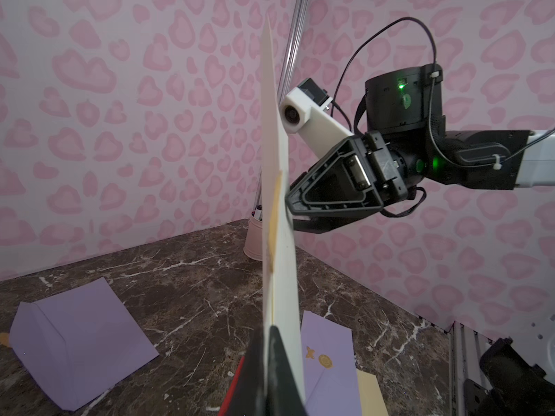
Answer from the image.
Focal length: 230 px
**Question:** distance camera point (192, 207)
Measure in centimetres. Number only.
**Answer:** 74

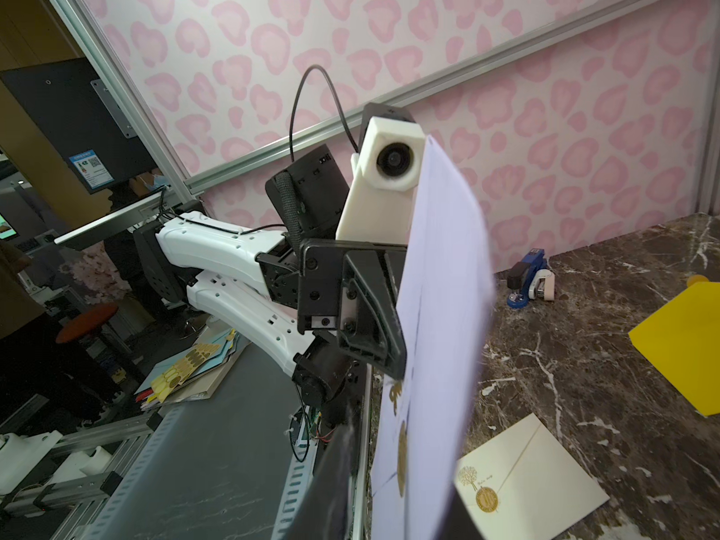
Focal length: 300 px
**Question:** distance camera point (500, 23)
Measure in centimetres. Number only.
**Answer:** 51

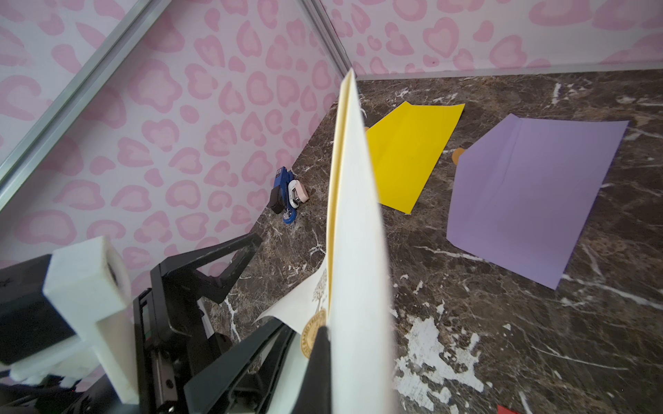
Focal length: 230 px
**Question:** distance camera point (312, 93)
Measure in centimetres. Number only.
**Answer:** 67

